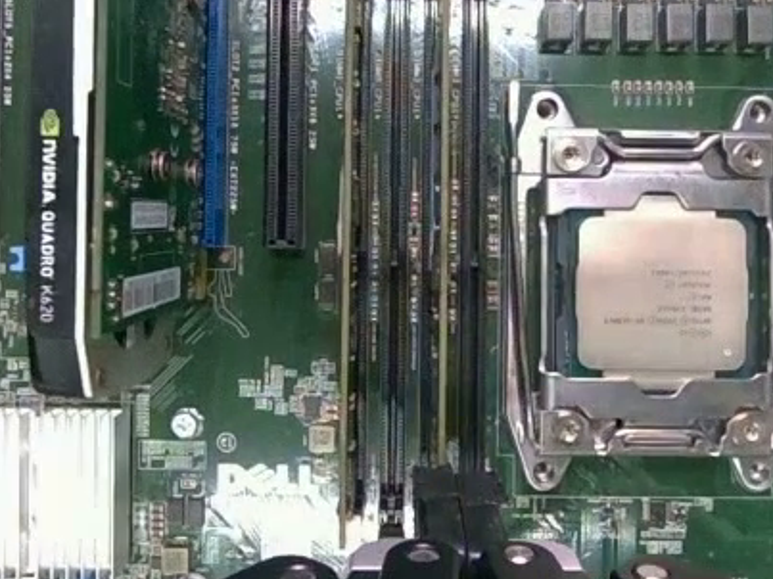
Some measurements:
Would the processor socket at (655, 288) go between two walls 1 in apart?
no
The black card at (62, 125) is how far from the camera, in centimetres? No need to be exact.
approximately 13 cm
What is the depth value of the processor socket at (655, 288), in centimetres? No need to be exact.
approximately 19 cm
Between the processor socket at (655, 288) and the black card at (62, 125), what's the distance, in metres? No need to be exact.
approximately 0.14 m
